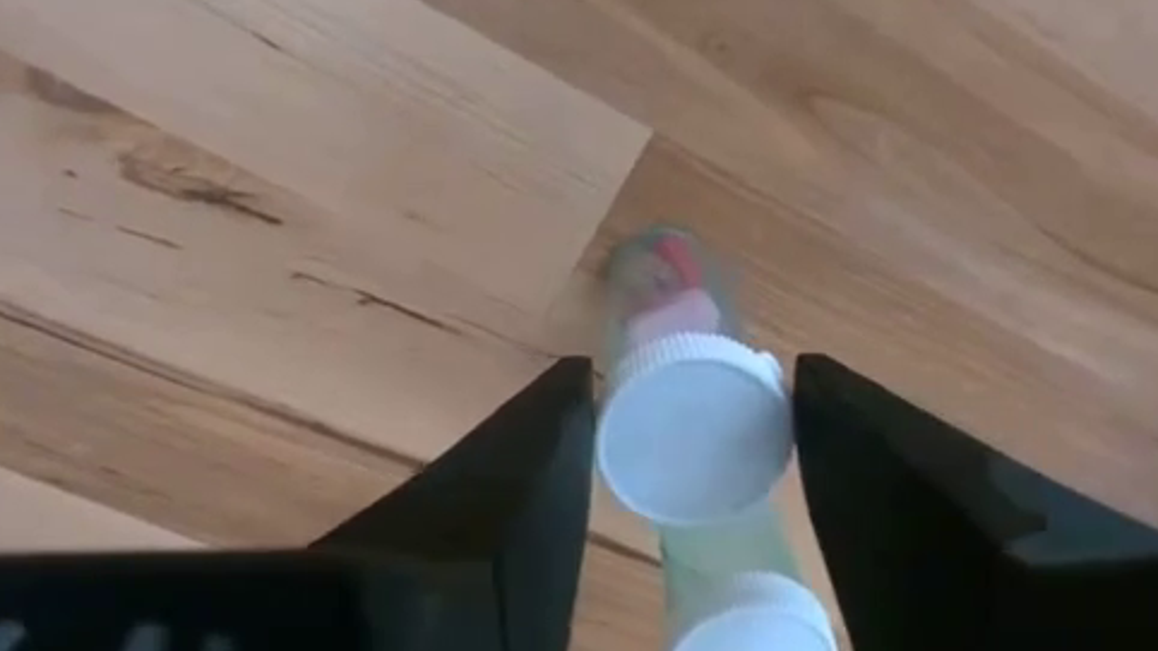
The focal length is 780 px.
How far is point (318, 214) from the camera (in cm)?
15.6
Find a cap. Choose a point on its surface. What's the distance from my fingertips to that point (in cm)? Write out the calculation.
Where the fingertips would meet: pixel (706, 383), depth ≈ 10.9 cm
Cap: pixel (693, 443), depth ≈ 10.0 cm
Ahead = object depth - fingertip depth = 10.0 - 10.9 = -0.9 cm
Right of the fingertips ≈ -0.3 cm
Down from the fingertips ≈ 0.6 cm
Straight-line distance = √(ahead² + right² + down²) = √((-0.9)² + (-0.3)² + 0.6²) = 1.1 cm
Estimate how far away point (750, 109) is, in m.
0.150
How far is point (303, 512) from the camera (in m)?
0.180
